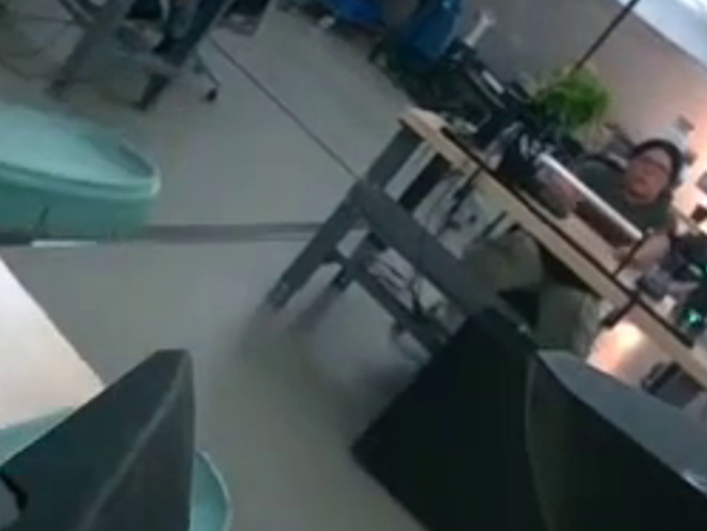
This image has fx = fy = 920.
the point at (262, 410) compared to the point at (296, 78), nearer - The point at (262, 410).
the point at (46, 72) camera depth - 11.0 ft.
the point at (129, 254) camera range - 9.1 ft.
